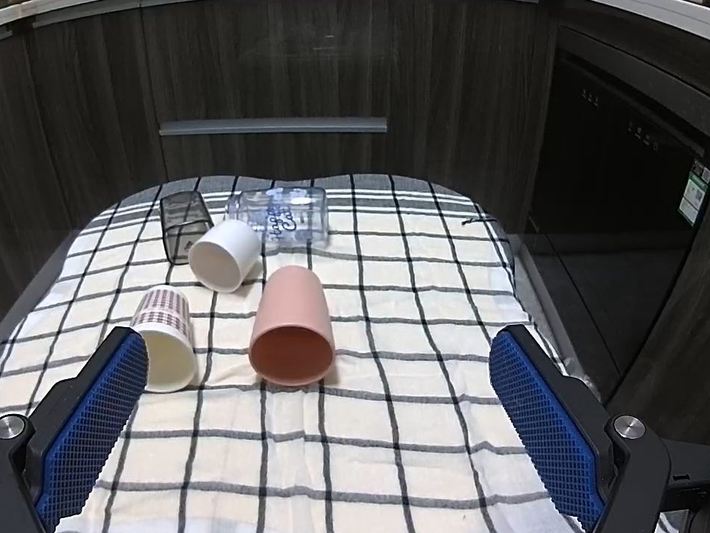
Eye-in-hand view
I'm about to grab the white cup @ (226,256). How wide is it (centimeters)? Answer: 8.6 cm.
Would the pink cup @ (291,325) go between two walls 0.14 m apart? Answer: Yes.
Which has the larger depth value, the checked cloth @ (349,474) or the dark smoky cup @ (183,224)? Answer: The dark smoky cup.
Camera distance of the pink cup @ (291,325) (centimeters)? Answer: 36.2 cm.
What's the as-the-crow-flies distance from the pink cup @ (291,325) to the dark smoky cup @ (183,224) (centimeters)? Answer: 23.6 cm.
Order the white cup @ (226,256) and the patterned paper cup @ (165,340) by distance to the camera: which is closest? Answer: The patterned paper cup.
